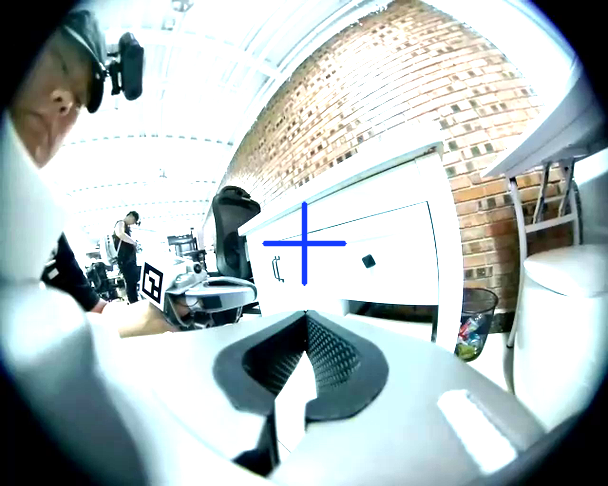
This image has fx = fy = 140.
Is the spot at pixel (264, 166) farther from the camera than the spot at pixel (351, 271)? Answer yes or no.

yes

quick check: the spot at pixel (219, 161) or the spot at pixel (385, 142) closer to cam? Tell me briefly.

The spot at pixel (385, 142), I think.

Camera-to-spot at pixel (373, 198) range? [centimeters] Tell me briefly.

About 31.6 cm.

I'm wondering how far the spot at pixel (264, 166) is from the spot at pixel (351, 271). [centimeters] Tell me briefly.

Roughly 167.9 cm.

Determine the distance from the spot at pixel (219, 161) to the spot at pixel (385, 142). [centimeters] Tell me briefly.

Roughly 407.6 cm in a straight line.

